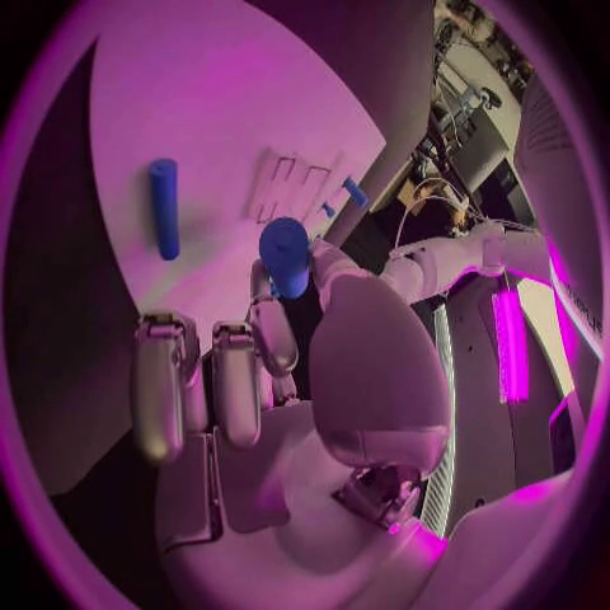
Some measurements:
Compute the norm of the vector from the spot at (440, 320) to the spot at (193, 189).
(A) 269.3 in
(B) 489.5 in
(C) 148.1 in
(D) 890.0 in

C

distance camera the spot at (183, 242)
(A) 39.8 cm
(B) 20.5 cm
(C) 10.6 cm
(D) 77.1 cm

C

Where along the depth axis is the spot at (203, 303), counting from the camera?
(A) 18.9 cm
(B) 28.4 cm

A

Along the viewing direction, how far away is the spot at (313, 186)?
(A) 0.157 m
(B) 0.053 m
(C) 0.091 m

A

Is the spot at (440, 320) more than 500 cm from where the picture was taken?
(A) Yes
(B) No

B

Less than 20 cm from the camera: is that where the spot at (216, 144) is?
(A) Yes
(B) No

A

